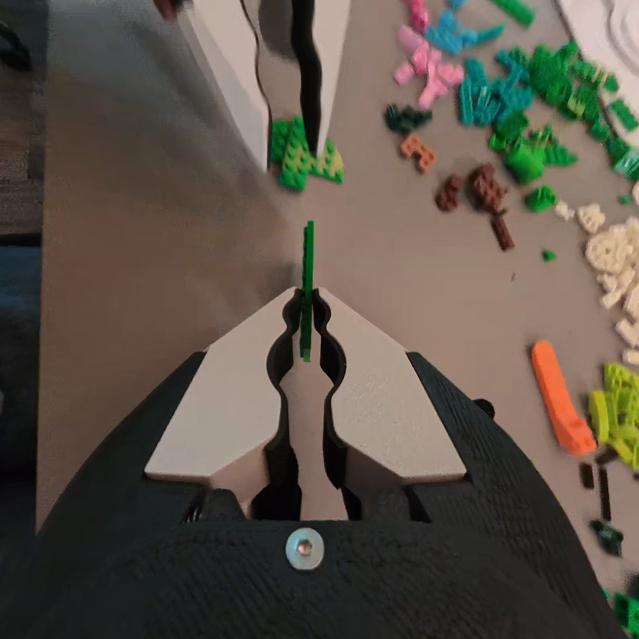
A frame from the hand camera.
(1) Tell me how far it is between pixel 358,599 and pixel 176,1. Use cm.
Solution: 17.3 cm.
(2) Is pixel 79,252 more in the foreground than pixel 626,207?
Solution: Yes.
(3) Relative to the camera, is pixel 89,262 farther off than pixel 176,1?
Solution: Yes.
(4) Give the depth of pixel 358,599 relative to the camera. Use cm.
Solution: 4.5 cm.
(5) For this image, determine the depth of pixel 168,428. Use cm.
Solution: 7.2 cm.
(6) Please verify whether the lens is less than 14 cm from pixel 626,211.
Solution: No.
